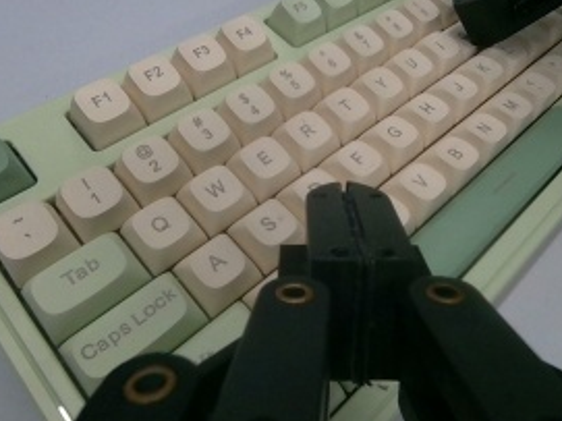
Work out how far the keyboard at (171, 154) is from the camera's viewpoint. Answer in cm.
13.5 centimetres

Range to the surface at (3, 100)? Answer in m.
0.190 metres

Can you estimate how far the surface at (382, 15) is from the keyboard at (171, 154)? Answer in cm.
10.8 centimetres

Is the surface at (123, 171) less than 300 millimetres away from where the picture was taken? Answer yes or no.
Yes

